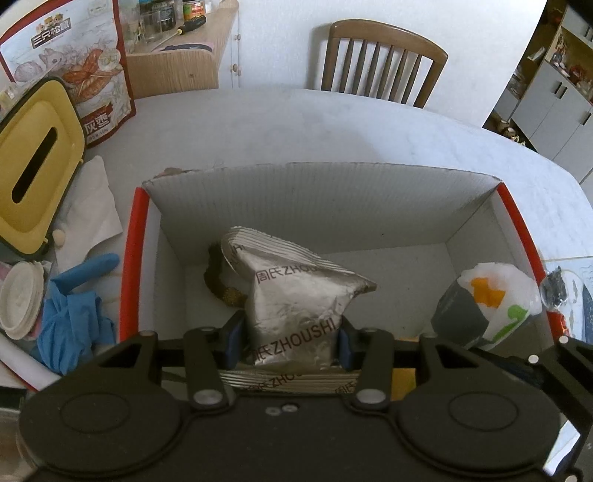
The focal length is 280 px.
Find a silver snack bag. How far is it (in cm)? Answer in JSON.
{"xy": [299, 297], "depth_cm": 12.0}
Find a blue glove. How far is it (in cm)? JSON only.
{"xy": [73, 322], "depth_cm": 15.8}
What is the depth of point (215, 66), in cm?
34.2
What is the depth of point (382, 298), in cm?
22.7
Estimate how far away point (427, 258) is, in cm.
24.9
